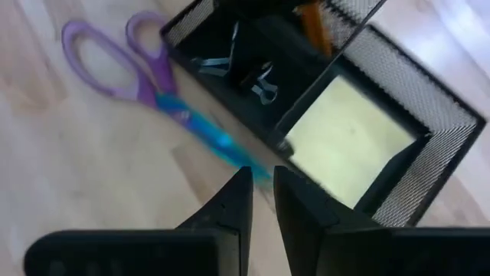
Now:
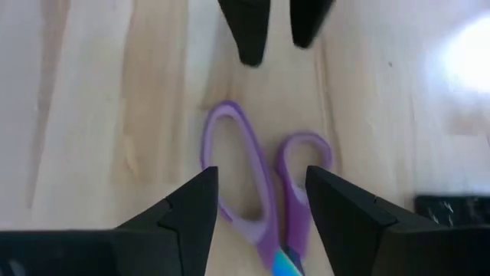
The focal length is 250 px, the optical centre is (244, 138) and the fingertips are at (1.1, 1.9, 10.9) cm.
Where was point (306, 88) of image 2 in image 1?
out of view
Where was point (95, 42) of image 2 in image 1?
out of view
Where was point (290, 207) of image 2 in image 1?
[151, 66]
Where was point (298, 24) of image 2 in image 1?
out of view
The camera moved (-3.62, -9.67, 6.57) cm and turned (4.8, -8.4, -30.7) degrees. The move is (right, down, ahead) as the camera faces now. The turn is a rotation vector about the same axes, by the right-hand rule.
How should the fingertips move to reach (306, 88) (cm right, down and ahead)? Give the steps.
In image 1: out of view, so can't triangulate
Depth ≈ 17.2 cm
Right of the camera = (x - centre x) × depth / focal length = (306 - 244) × 17.2 / 250 = 4.3 cm
Down from the camera = (y - centre y) × depth / focal length = (88 - 138) × 17.2 / 250 = -3.4 cm
Offset = (right, down, depth) - fingertips = (4.3, -3.4, 17.2) - (1.1, 1.9, 10.9) = (3.2, -5.3, 6.3) cm
If I closed now, would that point be between the fingertips? no
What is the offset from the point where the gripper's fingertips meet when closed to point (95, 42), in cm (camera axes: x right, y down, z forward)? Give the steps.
In image 1: out of view, so can't triangulate
Depth ≈ 17.5 cm
Right of the camera ≈ -10.6 cm
Down from the camera ≈ -6.8 cm
Offset = (right, down, depth) - fingertips = (-10.6, -6.8, 17.5) - (1.1, 1.9, 10.9) = (-11.7, -8.7, 6.6) cm
If I closed now, would that point be between the fingertips? no
